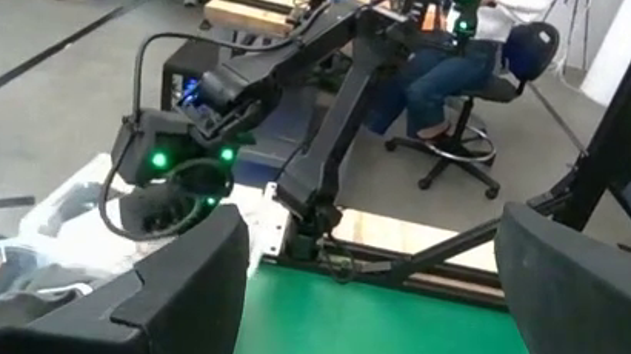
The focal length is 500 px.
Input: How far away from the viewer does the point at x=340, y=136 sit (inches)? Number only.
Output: 28.1
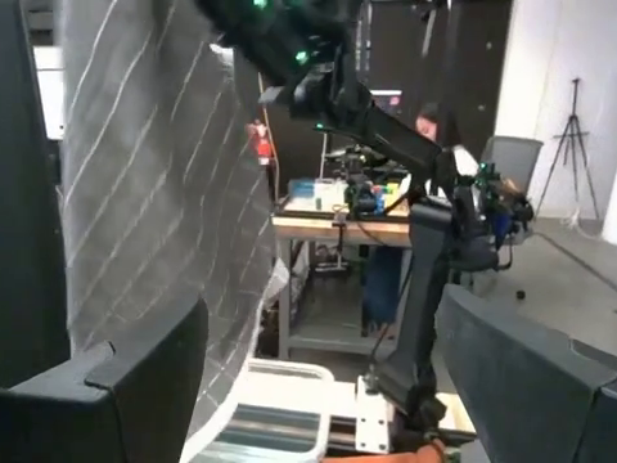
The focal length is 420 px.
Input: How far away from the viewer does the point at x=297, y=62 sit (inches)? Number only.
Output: 15.1
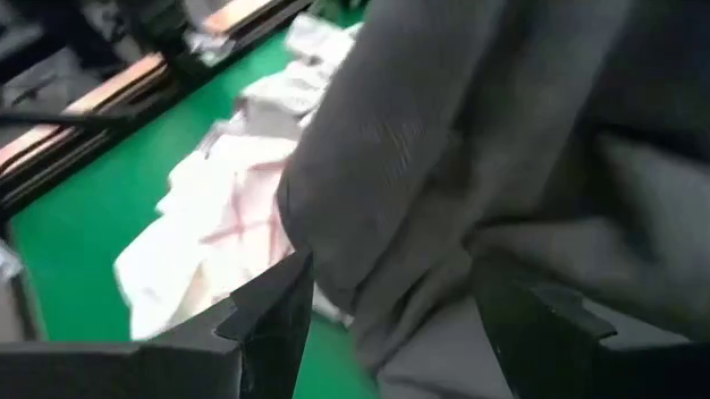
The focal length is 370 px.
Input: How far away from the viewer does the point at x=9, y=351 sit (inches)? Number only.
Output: 1.4
